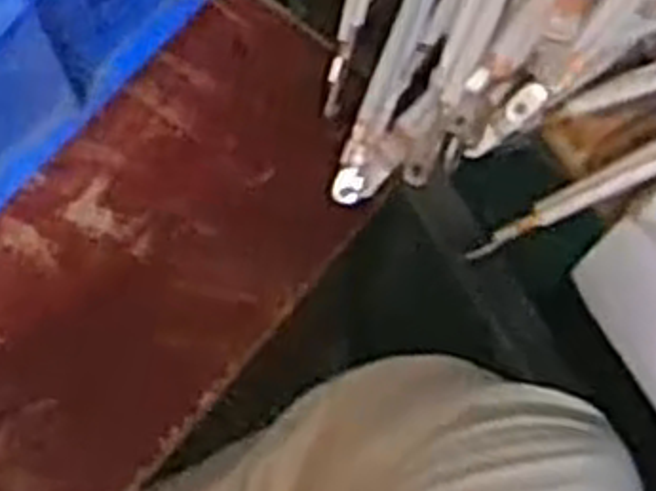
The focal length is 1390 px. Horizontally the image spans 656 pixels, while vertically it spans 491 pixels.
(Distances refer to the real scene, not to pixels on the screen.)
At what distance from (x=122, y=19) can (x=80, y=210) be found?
0.344 feet

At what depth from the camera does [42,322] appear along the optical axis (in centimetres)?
75.1

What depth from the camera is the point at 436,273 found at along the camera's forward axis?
1.232 m

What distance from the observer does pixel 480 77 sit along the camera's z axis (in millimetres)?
602

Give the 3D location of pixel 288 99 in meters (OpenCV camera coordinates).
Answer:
(-0.022, -0.081, 0.770)

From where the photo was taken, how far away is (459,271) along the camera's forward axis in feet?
4.045

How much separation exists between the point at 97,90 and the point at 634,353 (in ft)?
1.053

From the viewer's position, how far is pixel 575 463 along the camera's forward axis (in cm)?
71.0

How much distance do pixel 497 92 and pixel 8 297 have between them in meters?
0.288

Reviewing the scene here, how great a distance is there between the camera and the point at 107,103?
76.4cm

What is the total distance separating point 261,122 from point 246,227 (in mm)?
59

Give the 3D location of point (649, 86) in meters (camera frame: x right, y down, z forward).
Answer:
(0.148, -0.073, 0.630)

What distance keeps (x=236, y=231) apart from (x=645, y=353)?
0.797ft

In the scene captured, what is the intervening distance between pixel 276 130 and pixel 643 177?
0.229m

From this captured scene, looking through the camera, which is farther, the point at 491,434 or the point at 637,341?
the point at 491,434

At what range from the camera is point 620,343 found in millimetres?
634

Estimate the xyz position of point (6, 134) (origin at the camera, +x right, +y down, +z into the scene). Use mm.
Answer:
(-165, -58, 728)

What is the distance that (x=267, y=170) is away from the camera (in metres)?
0.762

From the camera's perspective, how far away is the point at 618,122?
652 mm

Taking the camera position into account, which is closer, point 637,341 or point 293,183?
point 637,341
